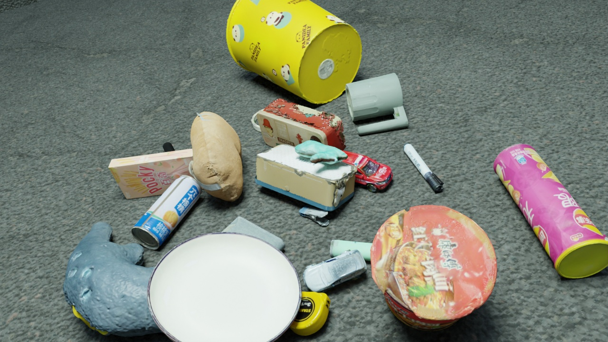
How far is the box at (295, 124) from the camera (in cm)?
84.8
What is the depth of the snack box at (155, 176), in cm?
80.6
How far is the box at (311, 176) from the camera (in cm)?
75.5
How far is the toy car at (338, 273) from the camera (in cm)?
60.5
